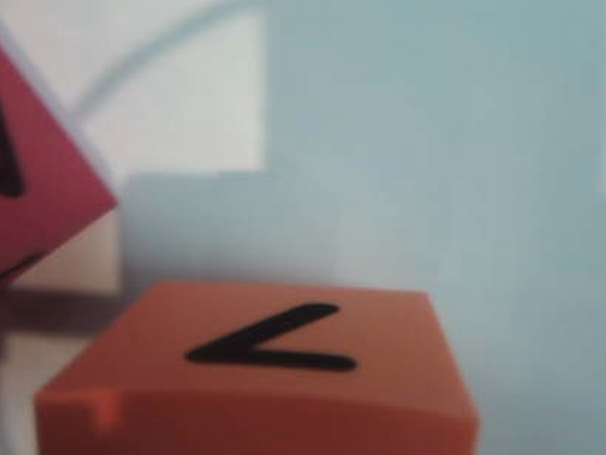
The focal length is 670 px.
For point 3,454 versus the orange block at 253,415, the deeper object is point 3,454.
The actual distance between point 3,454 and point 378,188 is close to 11.7 cm.
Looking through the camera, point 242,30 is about 14.1 cm away.
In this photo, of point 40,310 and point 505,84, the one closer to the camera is point 505,84.
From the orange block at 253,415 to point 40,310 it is 10.6 cm.
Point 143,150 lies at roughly 15.2 cm from the camera.
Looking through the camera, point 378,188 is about 14.4 cm away.
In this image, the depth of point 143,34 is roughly 14.6 cm.
